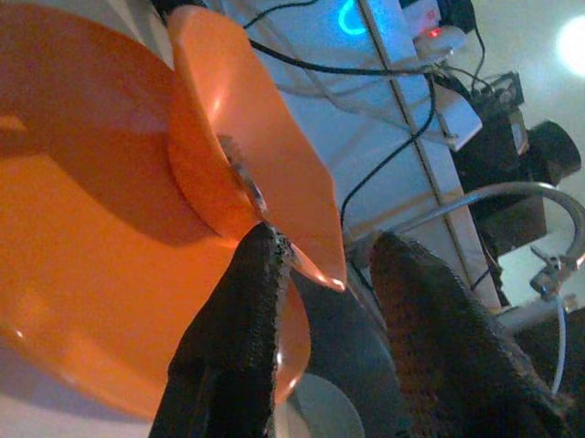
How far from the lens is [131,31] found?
292 millimetres

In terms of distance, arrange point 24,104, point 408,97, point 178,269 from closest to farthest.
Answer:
point 24,104 → point 178,269 → point 408,97

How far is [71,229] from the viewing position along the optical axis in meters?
0.13

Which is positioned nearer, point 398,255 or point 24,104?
point 398,255

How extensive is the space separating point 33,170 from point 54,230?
23 mm

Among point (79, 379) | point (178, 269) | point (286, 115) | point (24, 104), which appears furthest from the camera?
point (286, 115)

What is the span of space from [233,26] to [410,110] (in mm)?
335

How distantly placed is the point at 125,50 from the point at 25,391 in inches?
7.13

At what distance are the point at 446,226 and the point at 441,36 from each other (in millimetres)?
320

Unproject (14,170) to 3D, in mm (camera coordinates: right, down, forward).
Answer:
(-93, -17, 121)

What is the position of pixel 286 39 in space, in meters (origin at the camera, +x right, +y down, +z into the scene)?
(-0.010, -0.223, 0.451)

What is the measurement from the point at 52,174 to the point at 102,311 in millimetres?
55

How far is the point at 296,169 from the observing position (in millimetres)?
317

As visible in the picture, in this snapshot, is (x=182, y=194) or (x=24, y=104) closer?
(x=24, y=104)

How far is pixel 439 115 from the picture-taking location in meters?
0.51

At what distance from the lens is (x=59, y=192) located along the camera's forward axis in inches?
5.37

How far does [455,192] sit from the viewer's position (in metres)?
0.60

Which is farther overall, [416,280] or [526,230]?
[526,230]

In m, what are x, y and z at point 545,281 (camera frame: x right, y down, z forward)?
(0.297, 0.072, 0.433)

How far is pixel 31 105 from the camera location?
139 mm

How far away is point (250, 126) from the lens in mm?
297

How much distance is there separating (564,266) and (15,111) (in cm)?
51.7

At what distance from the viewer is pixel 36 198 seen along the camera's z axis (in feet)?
0.41
